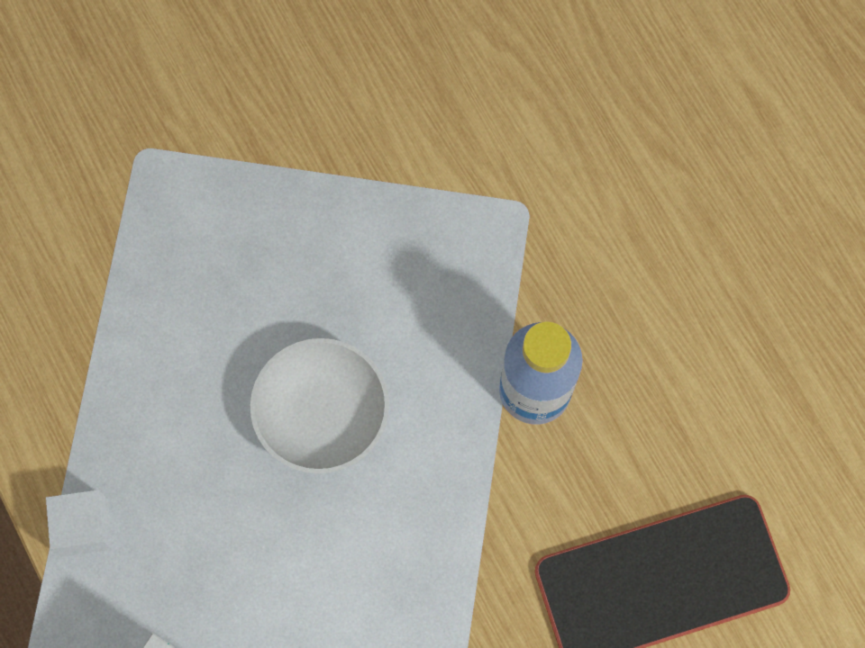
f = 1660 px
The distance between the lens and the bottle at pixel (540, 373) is 105.3cm.
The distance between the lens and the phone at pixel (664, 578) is 110.8cm.
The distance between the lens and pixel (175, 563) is 111.6cm.
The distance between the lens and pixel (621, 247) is 118.3cm.
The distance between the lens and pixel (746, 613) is 110.2cm.
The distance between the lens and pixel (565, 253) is 118.1cm.
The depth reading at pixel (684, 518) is 112.0cm.
